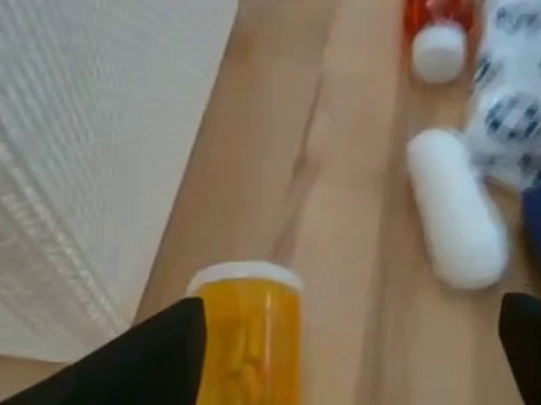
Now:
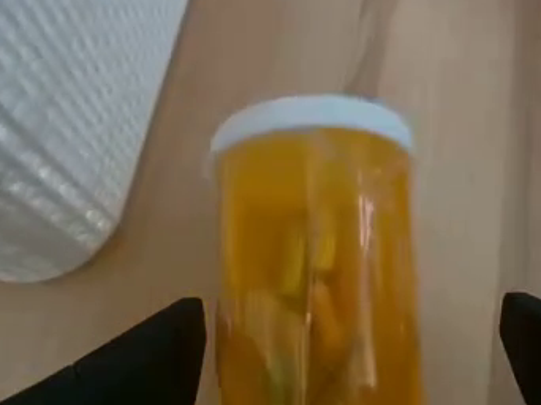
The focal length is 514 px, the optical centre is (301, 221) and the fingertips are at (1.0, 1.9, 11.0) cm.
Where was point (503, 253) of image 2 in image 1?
[364, 348]
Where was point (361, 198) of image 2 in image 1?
[263, 315]
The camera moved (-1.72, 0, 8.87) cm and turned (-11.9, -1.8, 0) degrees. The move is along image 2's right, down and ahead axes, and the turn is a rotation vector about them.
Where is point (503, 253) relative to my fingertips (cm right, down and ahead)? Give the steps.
In image 1: (364, 348)
Lens distortion: small
Without the rotation = (364, 348) rotated by (11.9, 1.8, 0) degrees = (378, 239)
Shift in x = 378 - 503 = -125 px
Pixels from centre = 378 - 301 = 77 px
Depth = (focal length * move right - pixels from centre * move ahead) / shift = (514 * (-1.72) - 77 * 8.87) / (-125) = (-884.08 - 682.99) / (-125) = -1567.07 / (-125) = 12.5 cm
Right of the camera = (x - centre x) * depth / focal length = (503 - 301) * 12.5 / 514 = 4.9 cm
Down from the camera = (y - centre y) * depth / focal length = (253 - 221) * 12.5 / 514 = 0.8 cm
Offset = (right, down, depth) - fingertips = (4.9, 0.8, 12.5) - (1.0, 1.9, 11.0) = (3.9, -1.1, 1.5) cm
Between the fingers? no
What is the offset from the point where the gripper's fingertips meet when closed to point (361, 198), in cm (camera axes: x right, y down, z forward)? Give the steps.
In image 1: (263, 315)
Lens distortion: small
Without the rotation = (263, 315) rotated by (11.9, 1.8, 0) degrees = (280, 207)
Shift in x = 280 - 361 = -81 px
Pixels from centre = 280 - 301 = -21 px
Depth = (focal length * move right - pixels from centre * move ahead) / shift = (514 * (-1.72) - (-21) * 8.87) / (-81) = (-884.08 - (-186.27)) / (-81) = -697.81 / (-81) = 8.6 cm
Right of the camera = (x - centre x) * depth / focal length = (361 - 301) * 8.6 / 514 = 1.0 cm
Down from the camera = (y - centre y) * depth / focal length = (198 - 221) * 8.6 / 514 = -0.4 cm
Offset = (right, down, depth) - fingertips = (1.0, -0.4, 8.6) - (1.0, 1.9, 11.0) = (0.0, -2.3, -2.4) cm
Between the fingers? no
